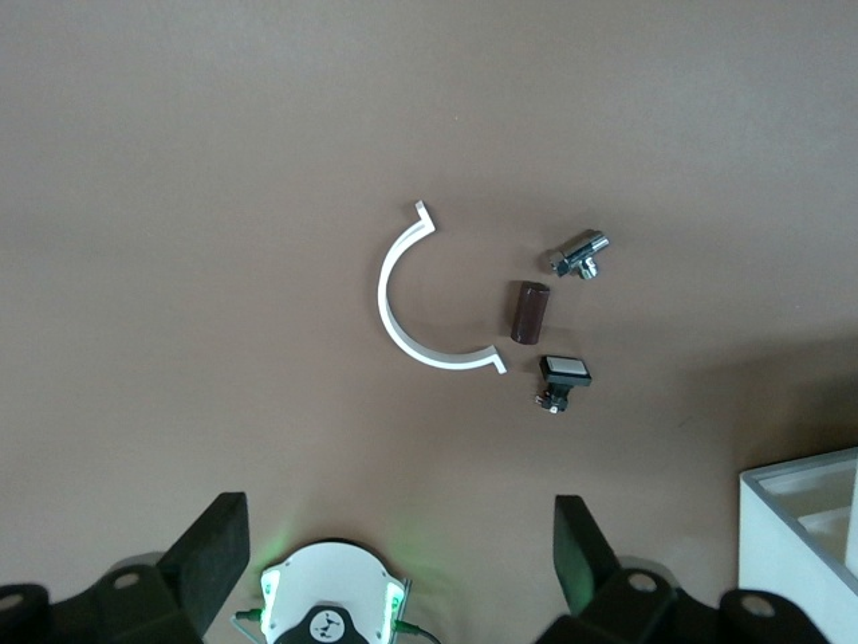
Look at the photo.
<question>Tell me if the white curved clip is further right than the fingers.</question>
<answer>Yep.</answer>
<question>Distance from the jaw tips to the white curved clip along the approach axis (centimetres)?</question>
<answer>Roughly 39.3 centimeters.</answer>
